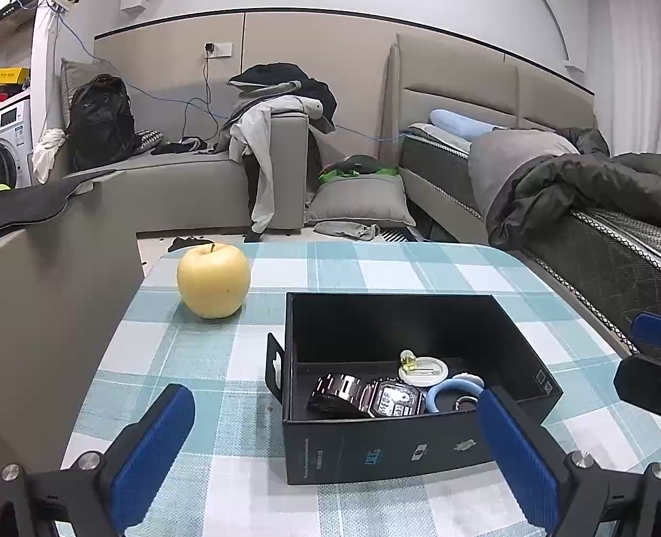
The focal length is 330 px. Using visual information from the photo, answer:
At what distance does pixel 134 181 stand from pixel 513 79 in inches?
89.57

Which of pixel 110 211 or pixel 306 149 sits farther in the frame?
pixel 306 149

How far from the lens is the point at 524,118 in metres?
1.811

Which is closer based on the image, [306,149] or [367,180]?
[306,149]

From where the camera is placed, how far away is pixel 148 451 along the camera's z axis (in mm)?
69

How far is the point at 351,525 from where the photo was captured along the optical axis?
0.501 feet

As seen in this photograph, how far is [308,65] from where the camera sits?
65.69 inches

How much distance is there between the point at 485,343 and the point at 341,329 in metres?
0.126

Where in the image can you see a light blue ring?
[452,391]

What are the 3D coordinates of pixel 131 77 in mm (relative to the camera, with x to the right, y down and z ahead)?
(-1179, -1177, 1475)

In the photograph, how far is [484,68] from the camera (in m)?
1.663

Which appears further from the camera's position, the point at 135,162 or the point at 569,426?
the point at 135,162

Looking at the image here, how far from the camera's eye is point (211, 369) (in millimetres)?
262

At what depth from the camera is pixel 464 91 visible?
1.711 m

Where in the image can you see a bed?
(657, 232)

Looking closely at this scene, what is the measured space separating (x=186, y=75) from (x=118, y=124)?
603mm

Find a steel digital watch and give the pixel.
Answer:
(377, 397)

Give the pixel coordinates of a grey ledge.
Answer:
[11, 275]

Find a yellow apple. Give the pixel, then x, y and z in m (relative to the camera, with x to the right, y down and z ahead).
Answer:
(214,280), at (-0.106, 0.010, 0.290)

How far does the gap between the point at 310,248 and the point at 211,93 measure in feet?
4.867

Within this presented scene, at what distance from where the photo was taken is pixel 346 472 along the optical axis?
0.171m

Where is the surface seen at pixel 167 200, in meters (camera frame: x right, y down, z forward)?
(-0.670, -0.290, 1.235)

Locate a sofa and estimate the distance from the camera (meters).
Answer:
(205, 183), 1.220 meters
